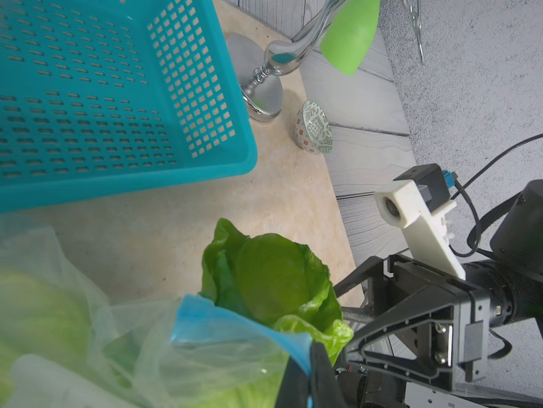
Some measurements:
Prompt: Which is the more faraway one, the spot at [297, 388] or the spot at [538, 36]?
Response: The spot at [538, 36], I'd say.

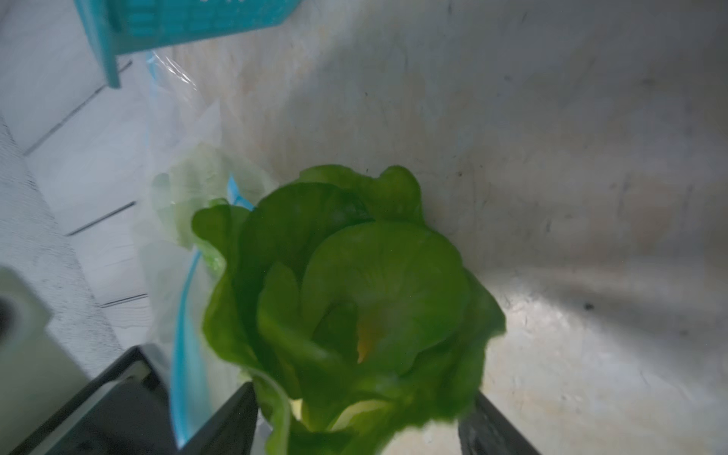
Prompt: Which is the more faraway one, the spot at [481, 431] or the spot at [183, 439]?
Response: The spot at [183, 439], I'd say.

